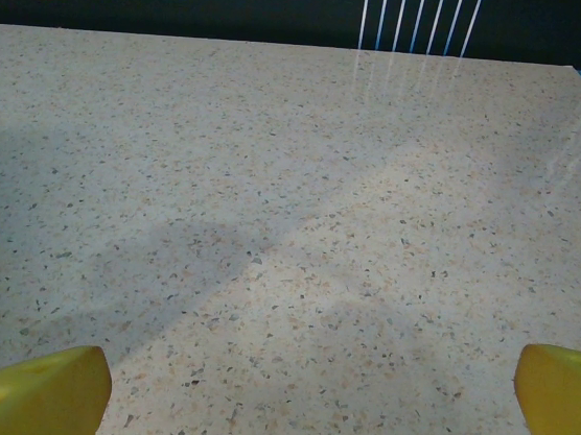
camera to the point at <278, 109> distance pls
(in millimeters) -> Roughly 325 millimeters from the viewpoint.
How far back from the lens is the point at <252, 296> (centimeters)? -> I'd estimate 20.3 centimeters.
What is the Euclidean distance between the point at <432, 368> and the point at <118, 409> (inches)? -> The distance is about 5.2 inches.
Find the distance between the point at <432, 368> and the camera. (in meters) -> Approximately 0.179 meters.
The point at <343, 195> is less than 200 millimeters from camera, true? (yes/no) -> no
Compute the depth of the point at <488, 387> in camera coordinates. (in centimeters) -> Estimated at 17.3 centimeters.
